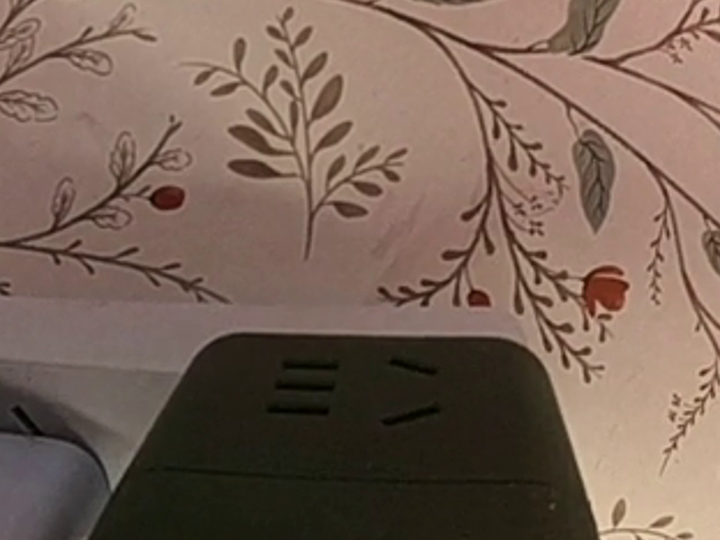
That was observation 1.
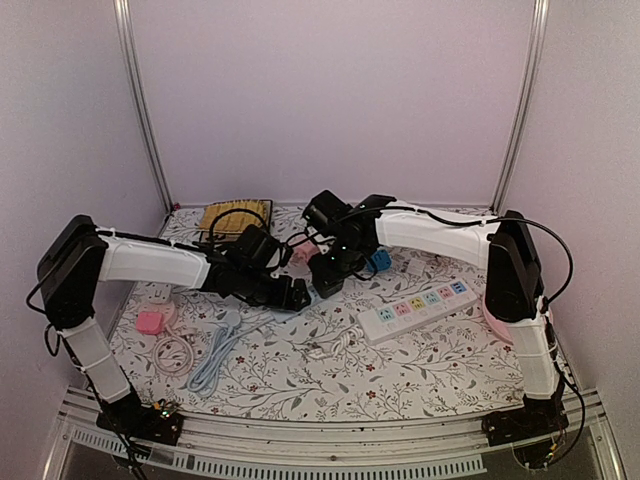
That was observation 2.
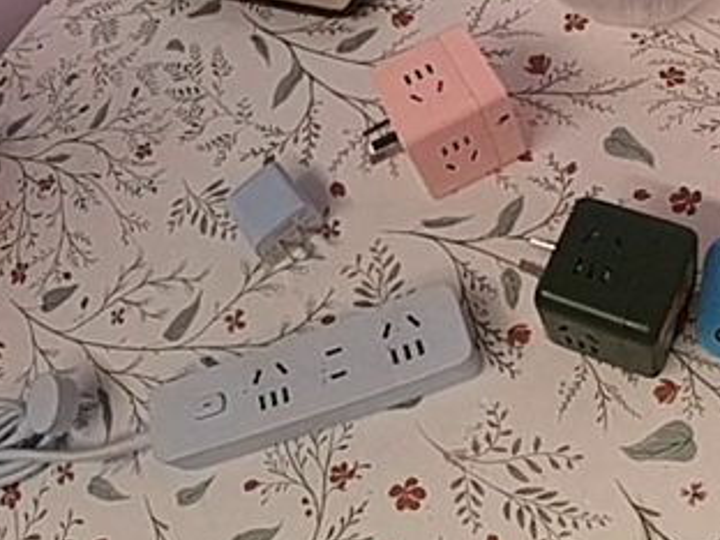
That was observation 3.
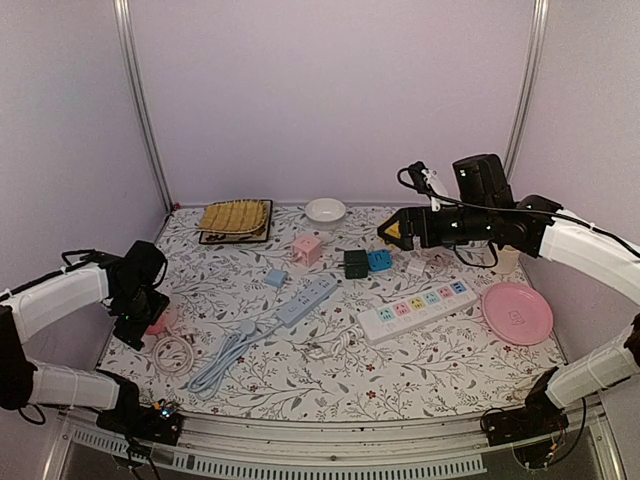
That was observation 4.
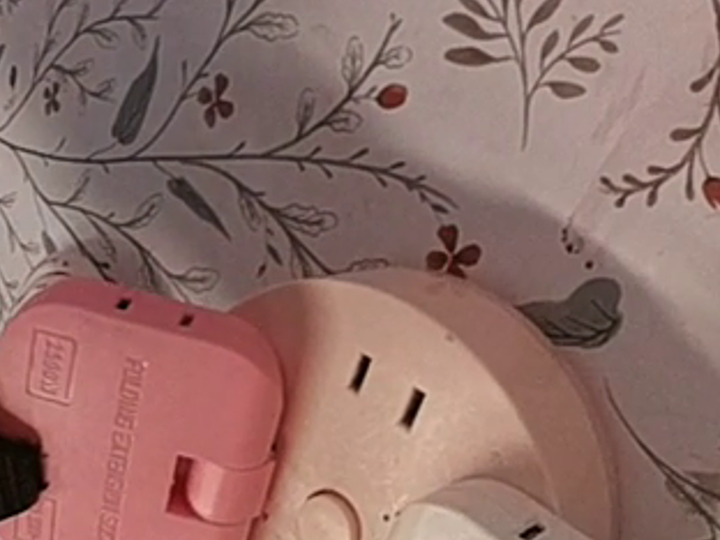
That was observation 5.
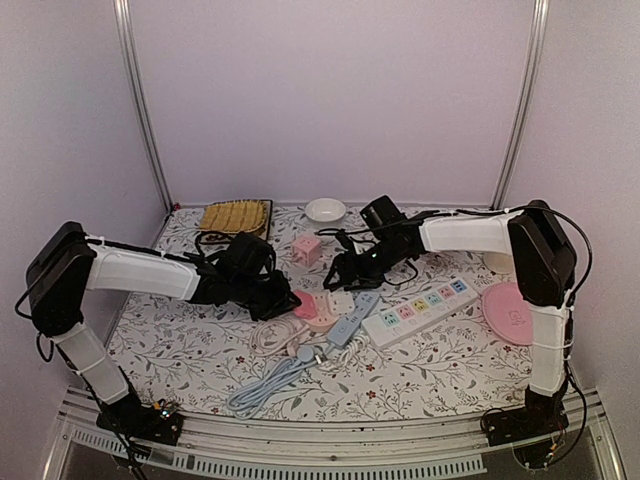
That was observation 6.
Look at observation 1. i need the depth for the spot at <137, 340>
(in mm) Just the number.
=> 136
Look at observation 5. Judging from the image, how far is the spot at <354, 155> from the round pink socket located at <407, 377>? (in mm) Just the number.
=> 63
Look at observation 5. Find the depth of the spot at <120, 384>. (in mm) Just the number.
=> 141
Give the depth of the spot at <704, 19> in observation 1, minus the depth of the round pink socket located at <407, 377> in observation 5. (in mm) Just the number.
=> 41
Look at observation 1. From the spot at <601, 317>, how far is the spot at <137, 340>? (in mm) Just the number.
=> 106
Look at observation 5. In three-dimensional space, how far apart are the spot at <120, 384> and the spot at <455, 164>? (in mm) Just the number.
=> 82
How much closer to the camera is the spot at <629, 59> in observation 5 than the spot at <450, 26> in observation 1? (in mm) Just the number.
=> 36
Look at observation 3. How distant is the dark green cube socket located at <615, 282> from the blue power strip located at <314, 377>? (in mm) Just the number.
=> 150
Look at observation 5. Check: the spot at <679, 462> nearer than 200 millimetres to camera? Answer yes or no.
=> Yes
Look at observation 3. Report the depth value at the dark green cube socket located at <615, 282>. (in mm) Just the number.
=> 313
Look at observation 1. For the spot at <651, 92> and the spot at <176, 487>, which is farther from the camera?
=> spot at <651, 92>
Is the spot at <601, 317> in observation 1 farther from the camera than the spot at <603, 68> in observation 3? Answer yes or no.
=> No
